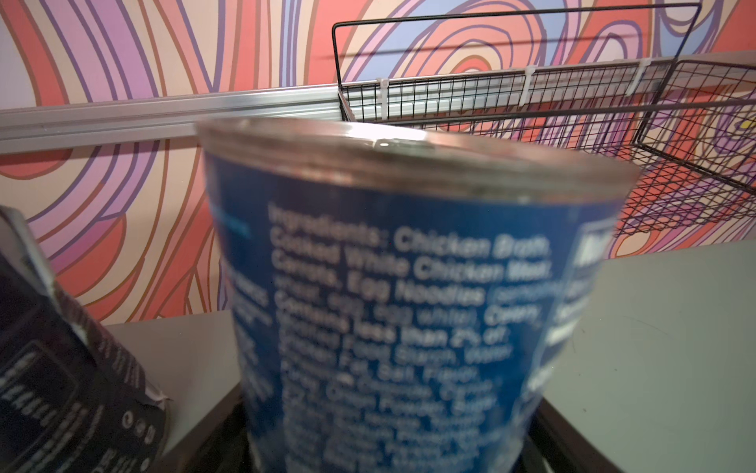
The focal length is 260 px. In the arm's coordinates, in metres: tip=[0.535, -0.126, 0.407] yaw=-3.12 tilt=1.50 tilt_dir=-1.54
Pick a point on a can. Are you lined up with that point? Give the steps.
Can: pixel (82, 408)
Going straight down, the gripper lands at: (382, 442)
Error right in the picture ≈ -0.096 m
Error up in the picture ≈ -0.007 m, ignoring height (the point only appears above the landing spot because of the viewpoint)
Picture right, in the arm's axes = (cos(yaw), sin(yaw)) = (cos(-3.12), sin(-3.12)) = (-1.000, -0.022)
Picture up, in the arm's axes = (-sin(yaw), cos(yaw)) = (0.022, -1.000)
Move = error right · picture right + error up · picture up = -0.096 · (-1.000, -0.022) + (-0.007) · (0.022, -1.000) = (0.096, 0.009) m
New position = tip + move = (0.535, -0.126) + (0.096, 0.009) = (0.631, -0.117) m
Distance to move = √(0.096² + 0.009²) = 0.096 m
Lined up (within 0.02 m)? 0.096 ≥ 0.02, so no
